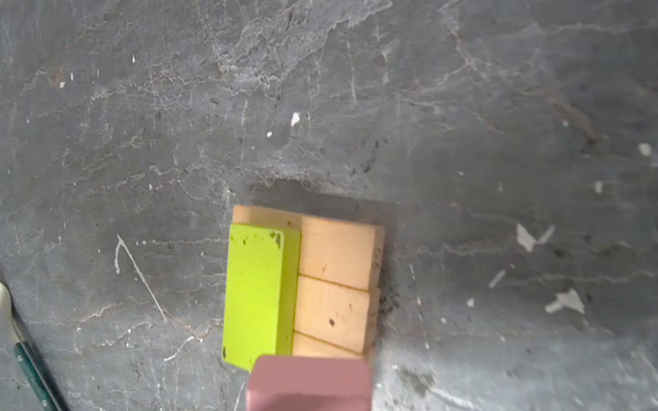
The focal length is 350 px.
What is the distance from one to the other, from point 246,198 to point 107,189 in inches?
4.88

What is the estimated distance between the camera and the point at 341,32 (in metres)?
0.167

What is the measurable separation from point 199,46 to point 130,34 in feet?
0.213

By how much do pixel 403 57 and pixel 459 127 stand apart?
0.037 m

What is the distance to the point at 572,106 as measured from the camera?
0.421ft

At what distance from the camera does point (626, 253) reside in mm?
120

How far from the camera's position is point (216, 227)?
0.198m

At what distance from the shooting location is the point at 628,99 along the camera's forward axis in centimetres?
12.2

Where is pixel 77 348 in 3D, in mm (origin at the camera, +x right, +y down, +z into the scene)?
(-197, 104, 257)

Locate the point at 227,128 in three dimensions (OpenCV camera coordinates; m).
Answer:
(-0.057, -0.039, 0.195)

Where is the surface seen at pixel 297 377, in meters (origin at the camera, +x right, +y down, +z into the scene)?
(-0.008, 0.039, 0.081)

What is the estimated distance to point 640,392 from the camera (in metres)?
0.117

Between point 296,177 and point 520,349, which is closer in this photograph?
point 520,349

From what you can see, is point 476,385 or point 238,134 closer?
point 476,385

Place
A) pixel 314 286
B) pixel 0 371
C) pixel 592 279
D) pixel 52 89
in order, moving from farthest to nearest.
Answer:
pixel 0 371 → pixel 52 89 → pixel 314 286 → pixel 592 279

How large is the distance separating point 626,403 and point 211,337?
0.610 feet

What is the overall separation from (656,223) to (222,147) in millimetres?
185

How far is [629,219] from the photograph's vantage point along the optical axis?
0.120m

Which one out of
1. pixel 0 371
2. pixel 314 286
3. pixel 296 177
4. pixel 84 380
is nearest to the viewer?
pixel 314 286

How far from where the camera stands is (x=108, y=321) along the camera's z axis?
240mm

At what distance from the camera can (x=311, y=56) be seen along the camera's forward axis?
0.569 feet

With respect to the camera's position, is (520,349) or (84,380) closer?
(520,349)

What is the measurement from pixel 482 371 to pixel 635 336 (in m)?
0.049
